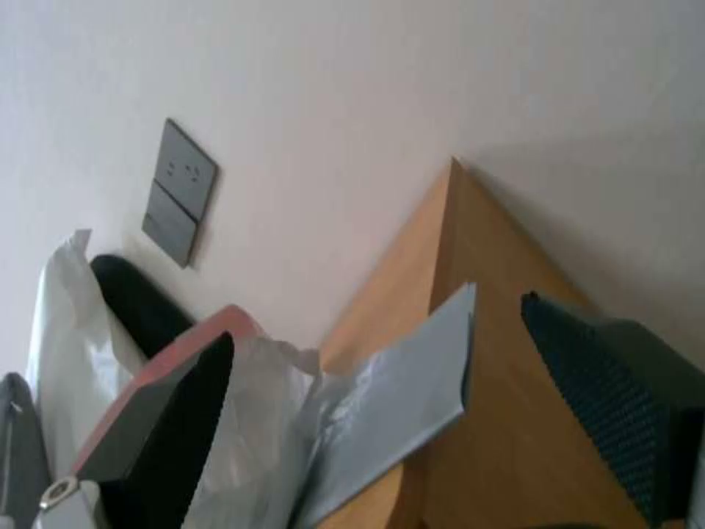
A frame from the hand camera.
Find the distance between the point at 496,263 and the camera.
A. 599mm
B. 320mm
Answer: B.
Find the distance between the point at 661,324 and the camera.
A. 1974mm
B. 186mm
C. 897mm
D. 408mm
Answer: D.
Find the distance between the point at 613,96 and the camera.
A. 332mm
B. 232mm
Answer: A.
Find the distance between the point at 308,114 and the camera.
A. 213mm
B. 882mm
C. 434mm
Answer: C.
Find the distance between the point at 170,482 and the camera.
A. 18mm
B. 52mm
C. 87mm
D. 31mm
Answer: C.
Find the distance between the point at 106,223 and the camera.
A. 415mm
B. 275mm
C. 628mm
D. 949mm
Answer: C.
